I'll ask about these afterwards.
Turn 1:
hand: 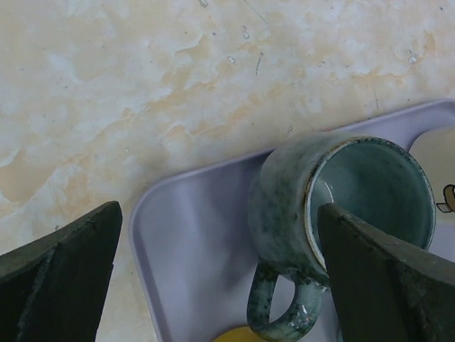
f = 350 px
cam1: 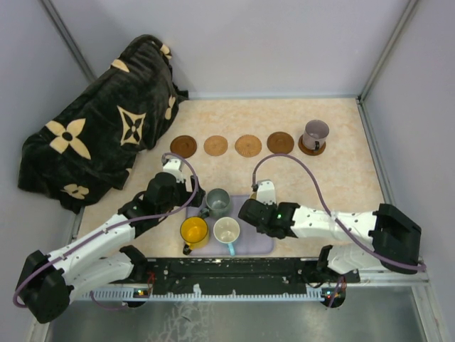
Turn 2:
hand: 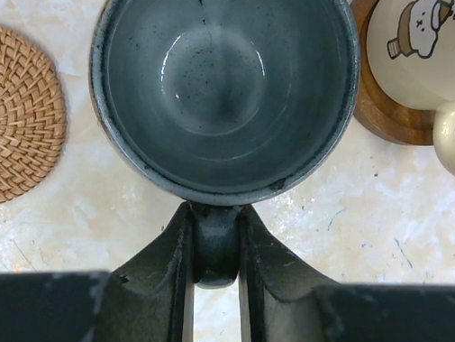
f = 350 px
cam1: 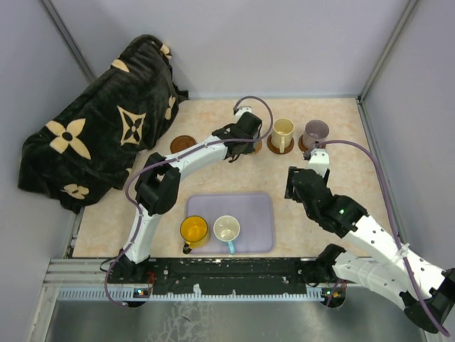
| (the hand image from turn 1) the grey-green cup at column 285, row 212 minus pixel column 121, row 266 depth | -4.9 cm |
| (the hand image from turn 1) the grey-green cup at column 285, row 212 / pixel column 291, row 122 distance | 11.1 cm |
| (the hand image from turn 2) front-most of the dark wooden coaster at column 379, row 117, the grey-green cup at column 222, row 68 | The grey-green cup |
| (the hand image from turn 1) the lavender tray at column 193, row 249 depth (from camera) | 24.0 cm |
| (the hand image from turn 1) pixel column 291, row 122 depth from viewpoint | 27.2 cm |
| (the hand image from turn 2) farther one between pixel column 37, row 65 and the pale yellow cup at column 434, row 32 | Pixel column 37, row 65 |
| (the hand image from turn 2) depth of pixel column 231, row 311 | 22.2 cm |
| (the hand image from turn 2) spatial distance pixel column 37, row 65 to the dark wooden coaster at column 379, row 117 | 19.6 cm |
